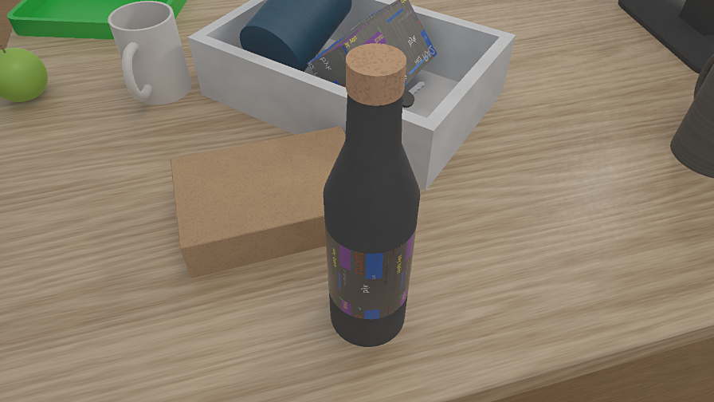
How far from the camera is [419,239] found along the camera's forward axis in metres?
0.483

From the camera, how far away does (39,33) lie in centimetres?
72.6

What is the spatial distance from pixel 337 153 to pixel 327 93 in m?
0.062

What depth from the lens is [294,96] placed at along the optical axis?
0.547 metres

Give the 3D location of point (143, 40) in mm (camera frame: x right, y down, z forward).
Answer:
(-226, -170, 564)

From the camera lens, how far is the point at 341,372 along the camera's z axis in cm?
39.4

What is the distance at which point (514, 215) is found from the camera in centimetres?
50.4

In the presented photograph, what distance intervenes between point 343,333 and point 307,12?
34.8 centimetres

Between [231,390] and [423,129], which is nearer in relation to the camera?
[231,390]

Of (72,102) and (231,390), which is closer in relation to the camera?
(231,390)

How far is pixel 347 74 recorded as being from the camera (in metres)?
0.265

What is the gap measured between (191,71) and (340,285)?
1.403 feet

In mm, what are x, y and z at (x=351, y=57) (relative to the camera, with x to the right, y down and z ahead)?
(-3, -71, 264)

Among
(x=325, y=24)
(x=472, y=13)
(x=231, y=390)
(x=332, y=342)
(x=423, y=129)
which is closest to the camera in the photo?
(x=231, y=390)

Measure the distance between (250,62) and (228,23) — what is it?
9.1 cm

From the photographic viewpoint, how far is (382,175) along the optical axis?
0.295m

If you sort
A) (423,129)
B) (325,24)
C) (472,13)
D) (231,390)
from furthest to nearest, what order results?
(472,13) → (325,24) → (423,129) → (231,390)

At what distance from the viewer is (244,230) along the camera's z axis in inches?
17.16

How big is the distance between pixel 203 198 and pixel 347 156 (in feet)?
0.683

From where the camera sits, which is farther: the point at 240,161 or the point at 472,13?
the point at 472,13

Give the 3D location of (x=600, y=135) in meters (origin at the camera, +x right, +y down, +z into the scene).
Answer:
(0.267, -0.071, 0.586)

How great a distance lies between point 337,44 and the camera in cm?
56.2

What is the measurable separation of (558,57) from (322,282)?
0.460 meters
